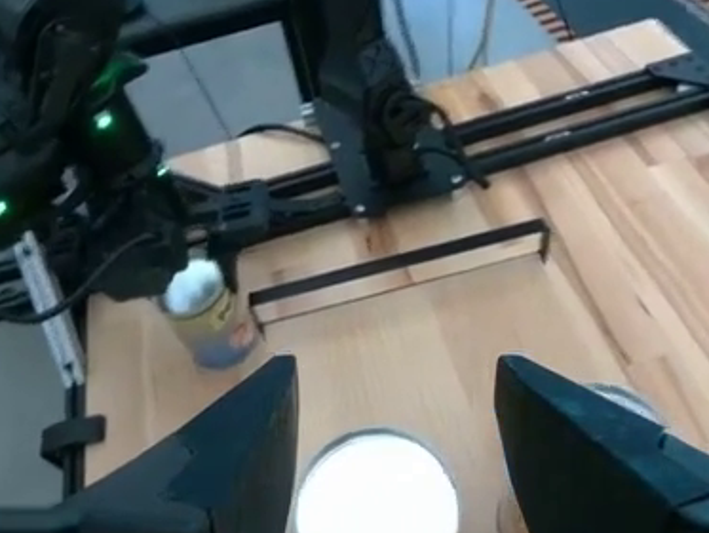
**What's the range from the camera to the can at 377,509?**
approx. 25.1 cm

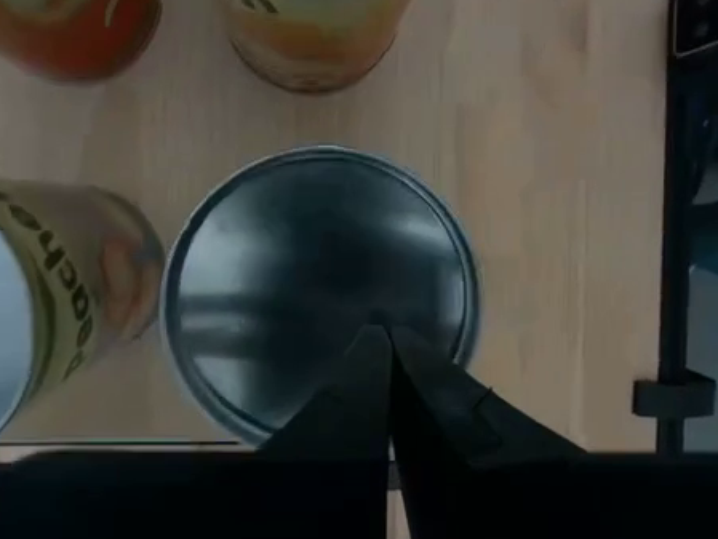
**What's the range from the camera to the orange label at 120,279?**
approx. 16.0 cm

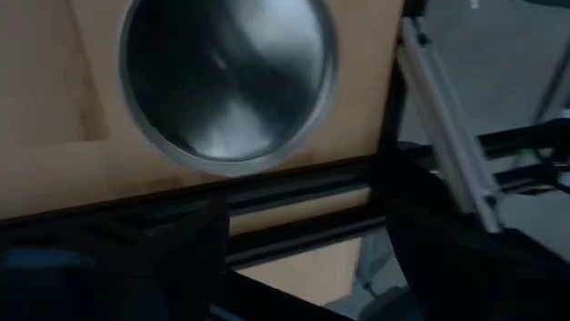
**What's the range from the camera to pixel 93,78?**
approx. 16.1 cm

